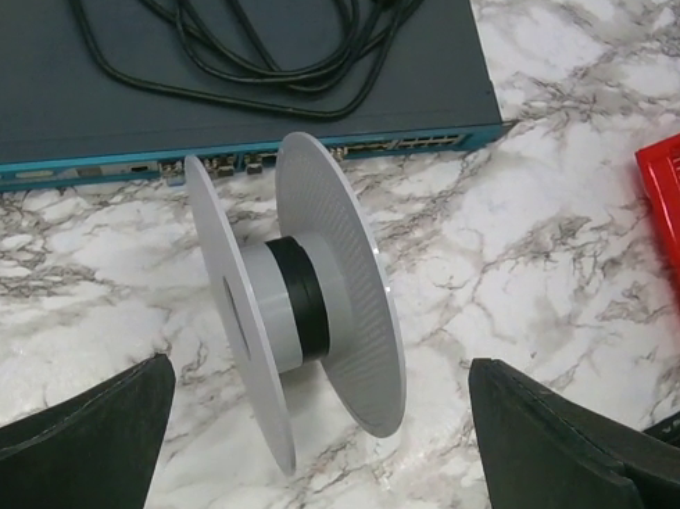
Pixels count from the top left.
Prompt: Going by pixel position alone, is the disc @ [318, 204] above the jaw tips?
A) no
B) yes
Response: B)

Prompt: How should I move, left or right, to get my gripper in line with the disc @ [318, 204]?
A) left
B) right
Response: A)

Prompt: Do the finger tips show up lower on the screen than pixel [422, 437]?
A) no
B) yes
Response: A)

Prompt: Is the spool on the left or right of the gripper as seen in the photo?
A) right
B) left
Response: B)

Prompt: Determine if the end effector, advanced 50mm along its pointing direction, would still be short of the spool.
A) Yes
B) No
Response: A)

